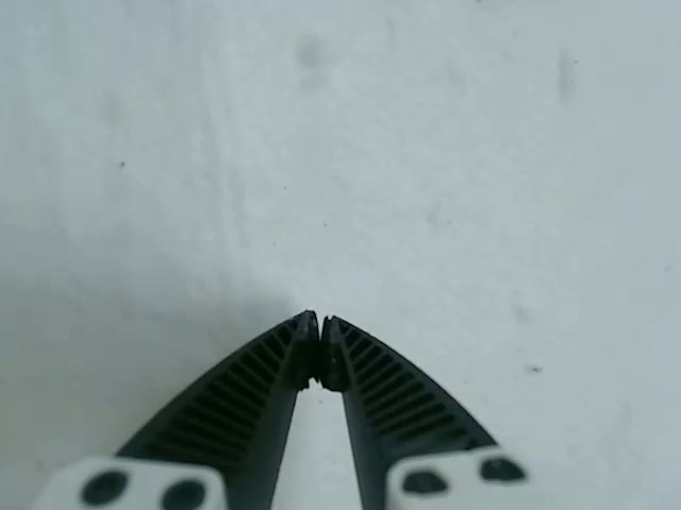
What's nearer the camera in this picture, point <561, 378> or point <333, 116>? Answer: Point <333, 116>
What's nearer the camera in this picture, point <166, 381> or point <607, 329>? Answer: Point <166, 381>
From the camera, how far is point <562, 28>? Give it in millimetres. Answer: Approximately 199mm
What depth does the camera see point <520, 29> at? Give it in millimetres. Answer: Approximately 191mm
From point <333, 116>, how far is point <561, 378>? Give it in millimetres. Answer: Approximately 151mm
